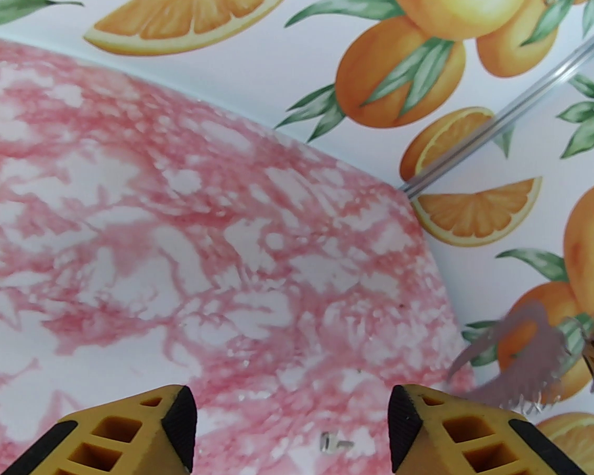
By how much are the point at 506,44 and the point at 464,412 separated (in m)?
0.725

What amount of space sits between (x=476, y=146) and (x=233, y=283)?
27.13 inches

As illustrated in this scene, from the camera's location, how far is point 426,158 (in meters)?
0.809

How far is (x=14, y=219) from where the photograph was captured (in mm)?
230

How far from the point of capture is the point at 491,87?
0.624 metres

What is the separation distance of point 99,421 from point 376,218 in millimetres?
651

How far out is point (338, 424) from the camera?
359 mm

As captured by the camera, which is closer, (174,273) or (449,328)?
(174,273)

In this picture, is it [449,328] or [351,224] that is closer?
[351,224]

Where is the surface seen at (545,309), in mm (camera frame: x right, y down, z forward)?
(526, 157, 594)

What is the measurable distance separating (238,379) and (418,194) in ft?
2.379

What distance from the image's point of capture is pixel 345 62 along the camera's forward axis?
20.79 inches

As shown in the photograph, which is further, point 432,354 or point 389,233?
point 389,233

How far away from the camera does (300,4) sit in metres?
0.422

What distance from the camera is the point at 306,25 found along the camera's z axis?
456mm

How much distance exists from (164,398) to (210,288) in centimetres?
27.4

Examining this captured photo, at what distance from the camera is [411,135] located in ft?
2.382

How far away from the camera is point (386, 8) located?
0.445 meters

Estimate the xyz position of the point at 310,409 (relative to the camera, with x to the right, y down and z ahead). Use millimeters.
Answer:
(15, 184, 347)

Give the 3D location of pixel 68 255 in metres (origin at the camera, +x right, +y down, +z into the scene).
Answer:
(-0.197, 0.017, 0.258)

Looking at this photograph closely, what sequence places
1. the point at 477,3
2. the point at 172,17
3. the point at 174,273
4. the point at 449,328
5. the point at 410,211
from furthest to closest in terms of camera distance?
the point at 410,211 → the point at 449,328 → the point at 477,3 → the point at 172,17 → the point at 174,273

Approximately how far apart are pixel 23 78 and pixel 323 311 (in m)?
0.488

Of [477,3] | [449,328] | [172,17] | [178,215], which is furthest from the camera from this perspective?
[449,328]
